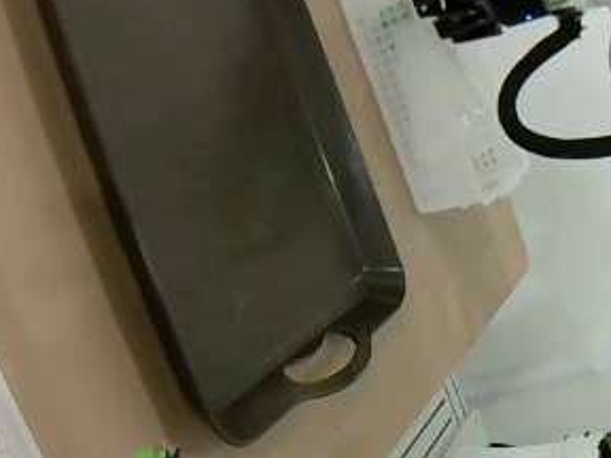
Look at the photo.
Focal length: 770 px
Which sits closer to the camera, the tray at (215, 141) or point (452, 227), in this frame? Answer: the tray at (215, 141)
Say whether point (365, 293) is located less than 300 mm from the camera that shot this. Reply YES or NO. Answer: NO
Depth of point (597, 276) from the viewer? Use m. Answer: about 1.656 m
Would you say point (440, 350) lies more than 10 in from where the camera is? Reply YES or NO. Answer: YES
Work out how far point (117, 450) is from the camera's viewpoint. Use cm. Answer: about 38.4 cm
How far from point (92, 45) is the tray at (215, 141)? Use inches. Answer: about 4.5 in
